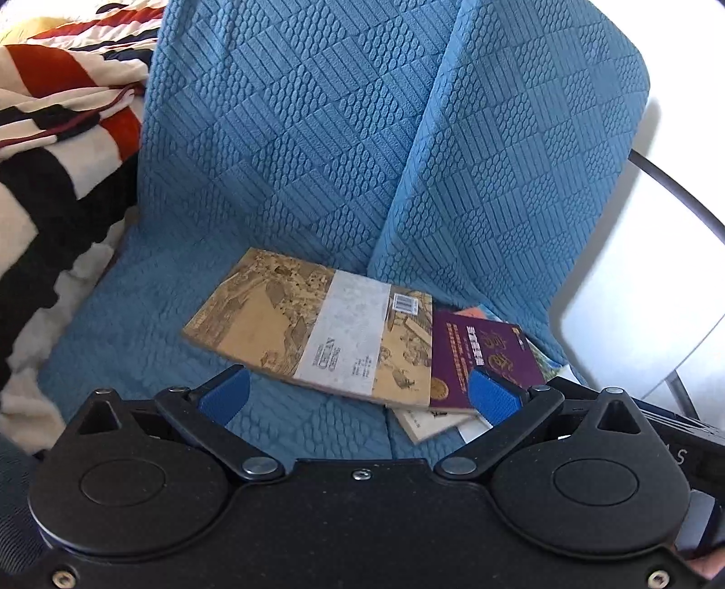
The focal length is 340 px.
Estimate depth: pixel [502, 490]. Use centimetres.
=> Approx. 5.0 centimetres.
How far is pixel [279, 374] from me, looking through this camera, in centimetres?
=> Approx. 28.8 centimetres.
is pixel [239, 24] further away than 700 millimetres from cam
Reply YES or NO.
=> NO.
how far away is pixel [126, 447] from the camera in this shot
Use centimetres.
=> Approx. 5.5 centimetres.
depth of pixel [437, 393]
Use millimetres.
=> Approx. 309 millimetres.
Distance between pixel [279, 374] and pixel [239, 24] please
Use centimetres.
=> Approx. 38.6 centimetres.
